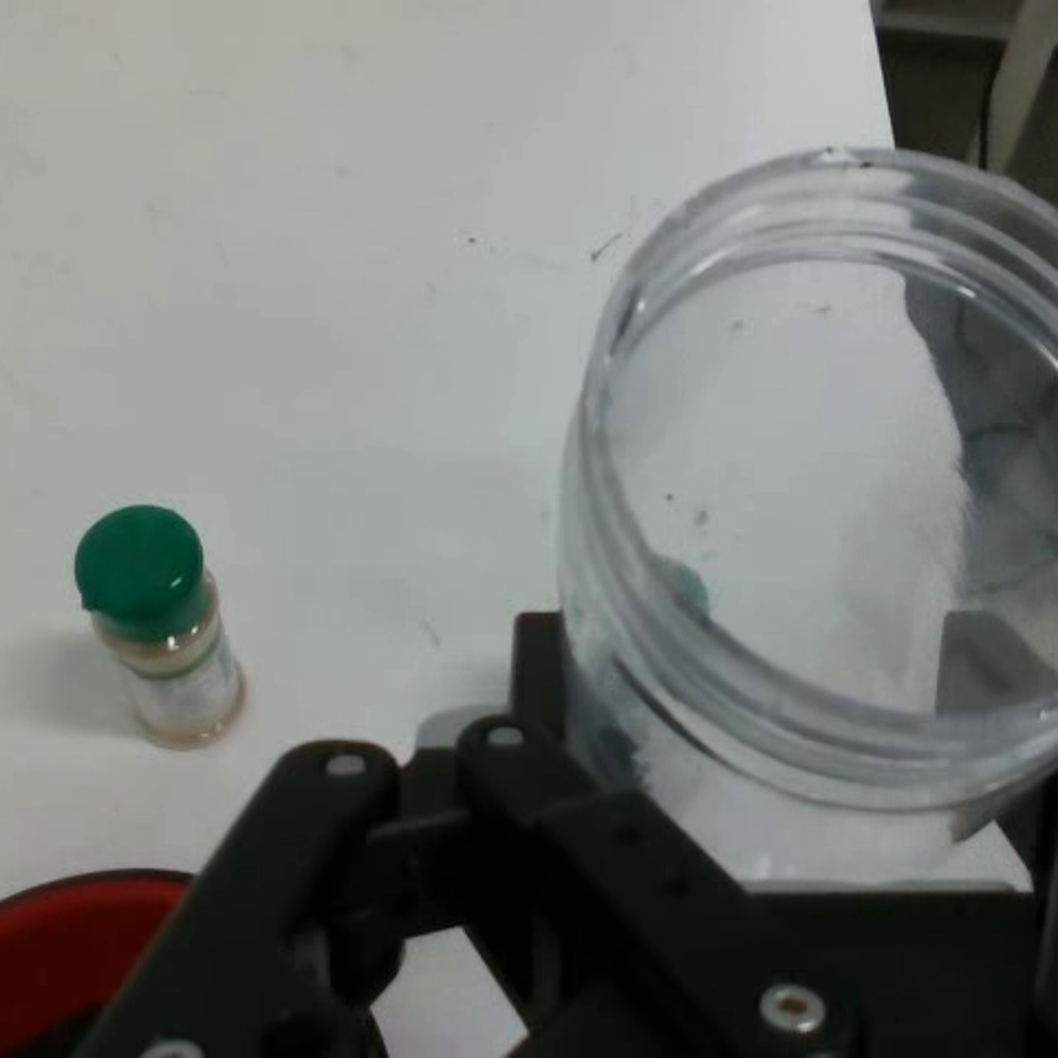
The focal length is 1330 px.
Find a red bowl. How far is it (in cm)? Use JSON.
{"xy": [49, 953], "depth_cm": 38.4}
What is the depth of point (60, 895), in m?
0.38
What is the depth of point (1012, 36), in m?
1.18
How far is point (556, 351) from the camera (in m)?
0.57
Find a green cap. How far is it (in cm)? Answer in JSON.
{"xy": [137, 567], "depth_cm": 39.0}
